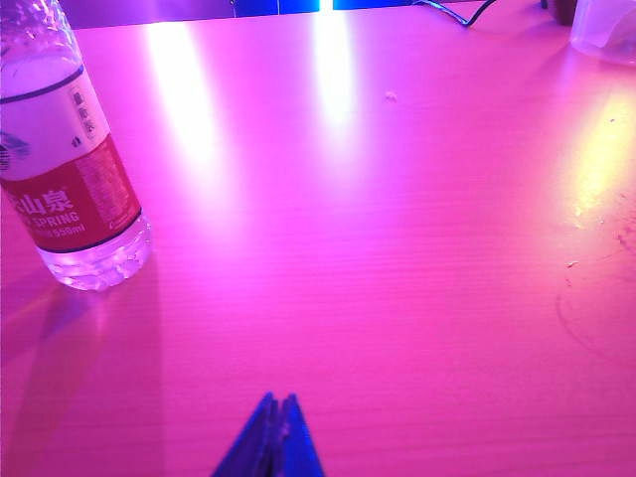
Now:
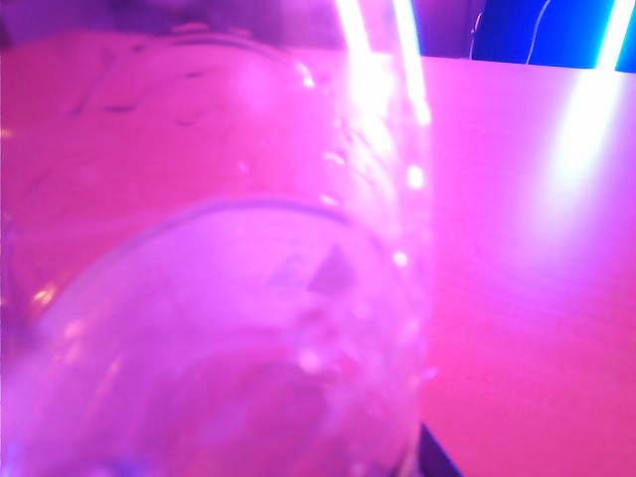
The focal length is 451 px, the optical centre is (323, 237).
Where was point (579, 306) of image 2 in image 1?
[259, 124]
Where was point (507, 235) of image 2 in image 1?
[224, 104]
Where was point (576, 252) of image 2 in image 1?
[263, 103]
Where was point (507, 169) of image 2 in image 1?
[230, 73]
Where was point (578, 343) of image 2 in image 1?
[254, 137]
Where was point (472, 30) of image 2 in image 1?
out of view
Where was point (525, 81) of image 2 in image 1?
[251, 23]
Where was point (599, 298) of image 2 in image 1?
[270, 119]
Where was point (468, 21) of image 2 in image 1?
out of view
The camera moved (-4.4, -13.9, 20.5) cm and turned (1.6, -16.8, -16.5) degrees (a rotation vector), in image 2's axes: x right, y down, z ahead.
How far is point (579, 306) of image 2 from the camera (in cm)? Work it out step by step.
In image 1: (259, 124)
Lens distortion: small
With the camera's turn undone = (259, 124) rotated by (-1.6, 16.8, 16.5) degrees = (424, 142)
Disparity in y = 142 - 306 = -164 px
Pixels from centre = 142 - 237 = -95 px
Depth = (focal length * move down - pixels from centre * move ahead) / disparity = (451 * (-13.9) - (-95) * 20.5) / (-164) = (-6268.9 - (-1947.5)) / (-164) = -4321.4 / (-164) = 26.3 cm
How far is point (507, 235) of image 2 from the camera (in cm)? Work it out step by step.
In image 1: (224, 104)
Lens distortion: small
With the camera's turn undone = (224, 104) rotated by (-1.6, 16.8, 16.5) degrees = (396, 115)
Disparity in y = 115 - 235 = -120 px
Pixels from centre = 115 - 237 = -122 px
Depth = (focal length * move down - pixels from centre * move ahead) / disparity = (451 * (-13.9) - (-122) * 20.5) / (-120) = (-6268.9 - (-2501)) / (-120) = -3767.9 / (-120) = 31.4 cm
